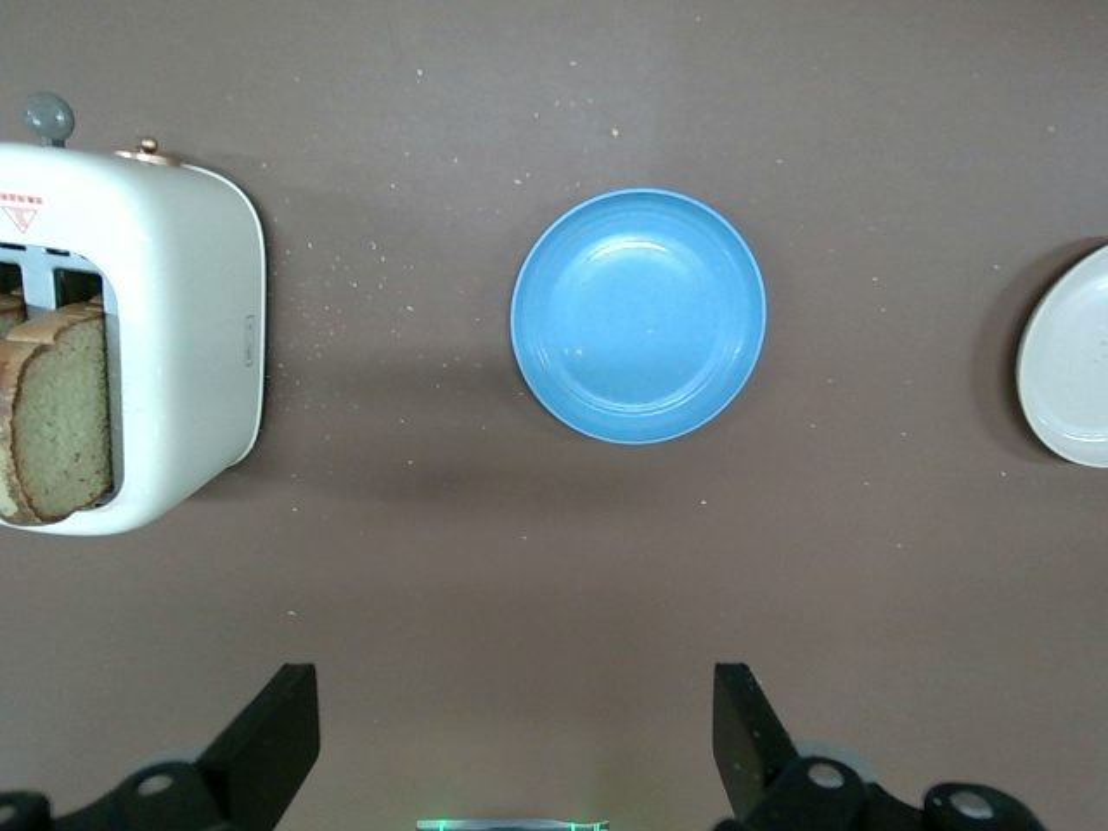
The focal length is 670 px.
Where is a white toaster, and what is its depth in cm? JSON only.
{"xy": [148, 229], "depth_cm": 36.2}
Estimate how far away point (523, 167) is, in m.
0.51
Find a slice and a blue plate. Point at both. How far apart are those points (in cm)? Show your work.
Slice: at (56, 437), depth ≈ 34.5 cm
Blue plate: at (641, 295), depth ≈ 53.2 cm
Offset across the image ≈ 34.4 cm
Depth offset = 53.2 - 34.5 = 18.7 cm
Straight-line distance = sqrt(offset across the image^2 + depth offset^2) = sqrt(34.4^2 + 18.7^2) = 39.2 cm
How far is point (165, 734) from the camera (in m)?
0.63
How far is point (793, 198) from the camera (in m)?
0.53
